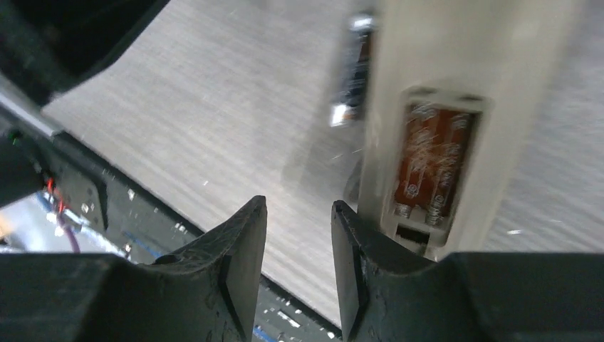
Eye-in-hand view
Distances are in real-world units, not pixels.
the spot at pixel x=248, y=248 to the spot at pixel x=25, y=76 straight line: 7.2 centimetres
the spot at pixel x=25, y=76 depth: 6.5 centimetres
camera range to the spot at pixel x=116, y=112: 21.7 centimetres
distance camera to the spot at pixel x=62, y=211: 34.7 centimetres
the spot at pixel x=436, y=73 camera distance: 10.3 centimetres
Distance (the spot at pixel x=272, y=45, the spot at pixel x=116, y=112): 14.6 centimetres
